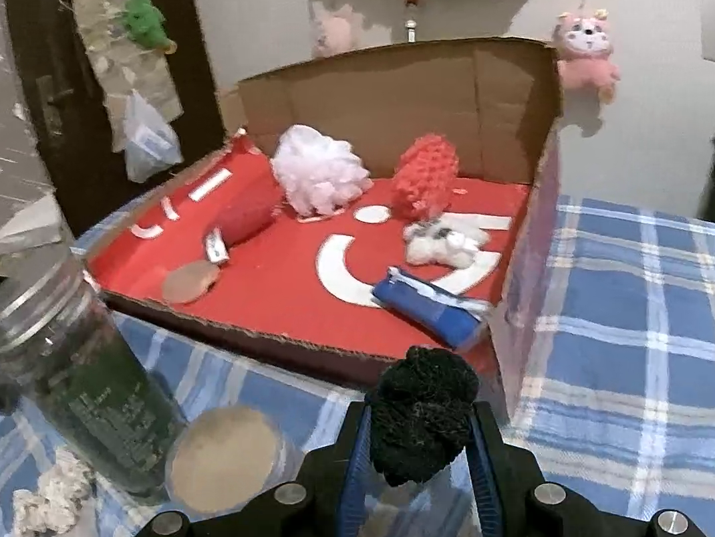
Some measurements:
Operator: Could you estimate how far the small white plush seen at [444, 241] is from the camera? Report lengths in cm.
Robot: Roughly 28.2 cm.
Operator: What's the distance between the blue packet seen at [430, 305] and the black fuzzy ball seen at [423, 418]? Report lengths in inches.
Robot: Roughly 5.0 in.
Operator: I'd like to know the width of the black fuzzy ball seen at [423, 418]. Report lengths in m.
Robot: Roughly 0.028 m.
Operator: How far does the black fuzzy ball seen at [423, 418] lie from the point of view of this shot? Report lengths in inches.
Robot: Roughly 4.3 in.
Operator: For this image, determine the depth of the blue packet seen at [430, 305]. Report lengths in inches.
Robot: Roughly 9.1 in.
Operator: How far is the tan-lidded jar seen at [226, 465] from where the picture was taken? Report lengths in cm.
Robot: Roughly 9.9 cm.
